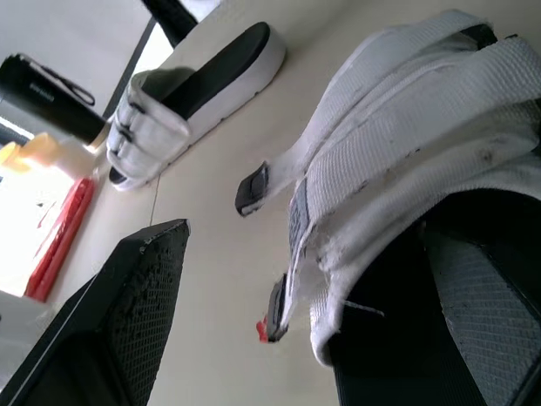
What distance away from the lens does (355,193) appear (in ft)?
0.248

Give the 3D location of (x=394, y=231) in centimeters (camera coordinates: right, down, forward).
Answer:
(2.8, 0.7, 7.8)

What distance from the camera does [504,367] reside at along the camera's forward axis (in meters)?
0.061

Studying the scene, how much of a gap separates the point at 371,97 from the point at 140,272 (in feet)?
0.226

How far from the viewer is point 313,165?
0.295 ft

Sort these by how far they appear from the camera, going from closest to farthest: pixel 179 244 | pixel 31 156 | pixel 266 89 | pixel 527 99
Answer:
pixel 527 99, pixel 179 244, pixel 266 89, pixel 31 156

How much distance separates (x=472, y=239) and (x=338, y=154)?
0.112 ft

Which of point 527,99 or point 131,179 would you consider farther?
point 131,179

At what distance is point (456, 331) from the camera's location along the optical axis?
79 mm

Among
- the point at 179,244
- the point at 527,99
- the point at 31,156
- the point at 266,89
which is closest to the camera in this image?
the point at 527,99

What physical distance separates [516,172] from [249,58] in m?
0.255

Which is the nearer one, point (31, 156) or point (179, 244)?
point (179, 244)

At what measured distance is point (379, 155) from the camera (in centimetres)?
7.4

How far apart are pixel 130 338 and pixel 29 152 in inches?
21.60

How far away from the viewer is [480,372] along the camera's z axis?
69mm

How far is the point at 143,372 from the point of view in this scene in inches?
2.70

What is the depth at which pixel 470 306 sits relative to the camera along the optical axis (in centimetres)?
7.1

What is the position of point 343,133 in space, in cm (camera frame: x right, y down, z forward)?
(1.8, -1.7, 8.6)

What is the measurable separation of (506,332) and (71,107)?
2.091 feet

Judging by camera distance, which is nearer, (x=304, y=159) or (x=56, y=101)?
(x=304, y=159)

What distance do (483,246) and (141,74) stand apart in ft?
1.120

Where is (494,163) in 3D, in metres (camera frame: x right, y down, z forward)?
(0.046, -0.008, 0.069)

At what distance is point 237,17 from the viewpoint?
0.443m
